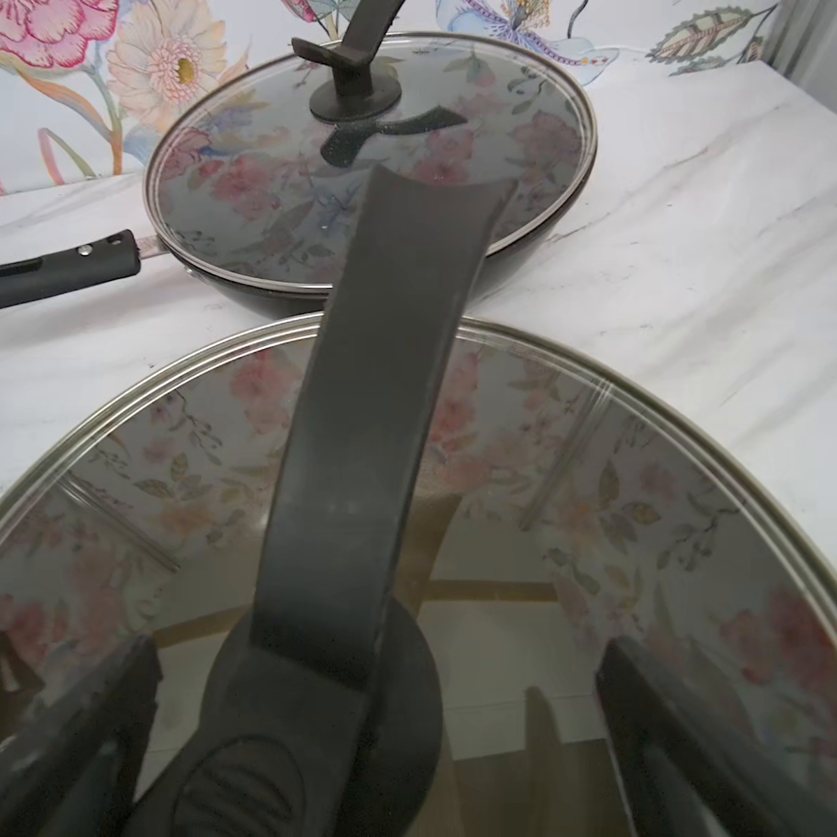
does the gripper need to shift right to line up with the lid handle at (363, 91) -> no
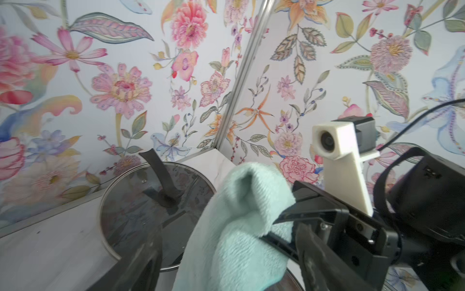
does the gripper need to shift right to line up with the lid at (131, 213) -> no
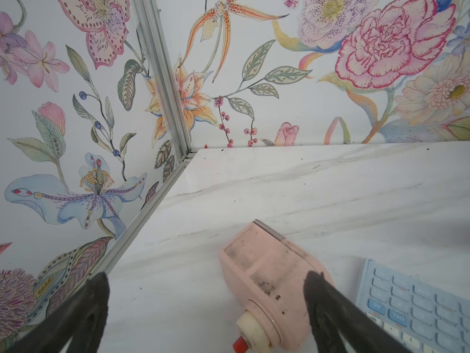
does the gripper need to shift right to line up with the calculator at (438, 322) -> yes
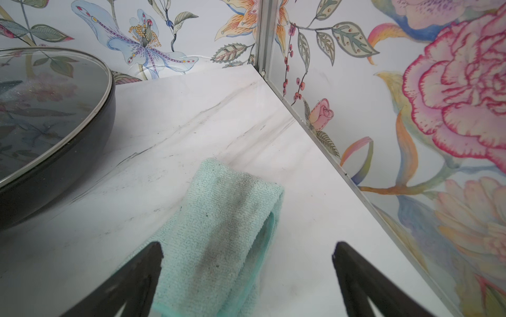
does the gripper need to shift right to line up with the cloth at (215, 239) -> no
